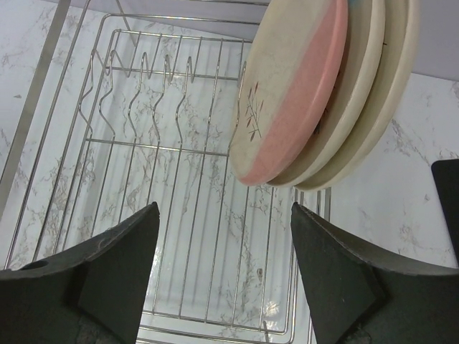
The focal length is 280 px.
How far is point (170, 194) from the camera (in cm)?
36.9
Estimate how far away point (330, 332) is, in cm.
9.4
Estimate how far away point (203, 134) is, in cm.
38.7
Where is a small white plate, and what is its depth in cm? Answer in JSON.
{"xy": [402, 13], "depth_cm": 17.5}
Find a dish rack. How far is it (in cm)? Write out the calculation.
Location: (144, 136)
Edges: (36, 154), (329, 209)
Span in pixels = √((329 − 36)² + (209 − 154)²) = 298 px
True span ≈ 40.6 cm
Distance from the camera = focal length × true span / span in pixels = 280 × 40.6 / 298 = 38.1 cm
